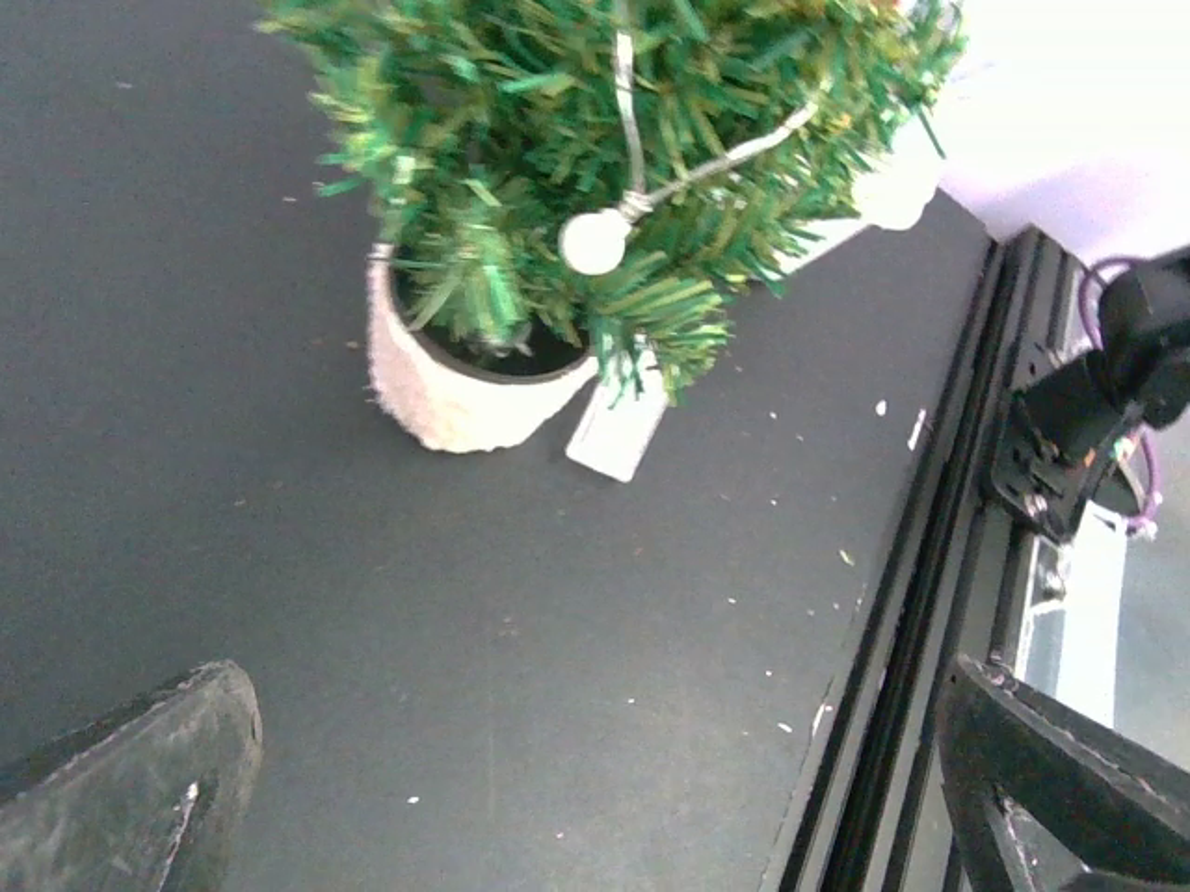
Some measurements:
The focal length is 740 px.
Sliding the small white ball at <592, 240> over to the pale tag would move it in the image in this vertical direction: down.
the on-screen vertical direction for getting the fuzzy white pot at <456, 407> to the small white ball is up
Distance to the camera of the fuzzy white pot at <456, 407>, compared with the small white ball: farther.
Pushing the pale tag to the small white ball moves it, in depth from the camera, closer
